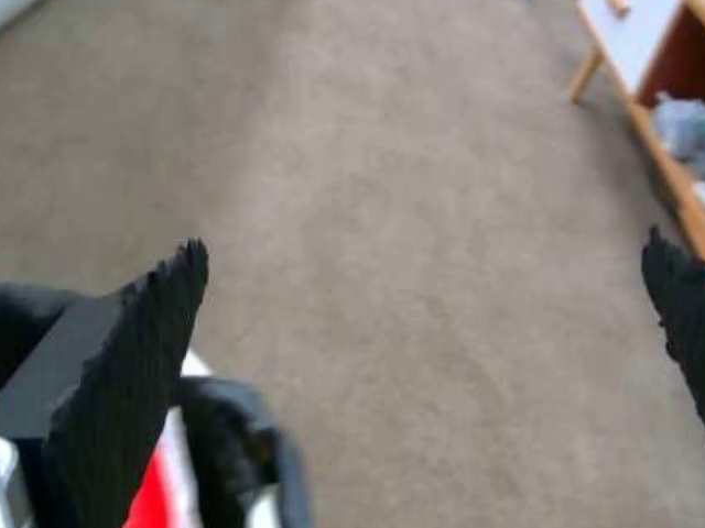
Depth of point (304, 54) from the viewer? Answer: Around 47.6 inches
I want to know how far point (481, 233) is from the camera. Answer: Around 39.4 inches
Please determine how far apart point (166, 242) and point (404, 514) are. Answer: Around 17.0 inches
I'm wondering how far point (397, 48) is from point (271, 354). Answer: Around 33.8 inches
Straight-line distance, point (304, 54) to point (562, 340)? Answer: Around 28.5 inches
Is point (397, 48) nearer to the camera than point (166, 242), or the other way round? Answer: Point (166, 242)
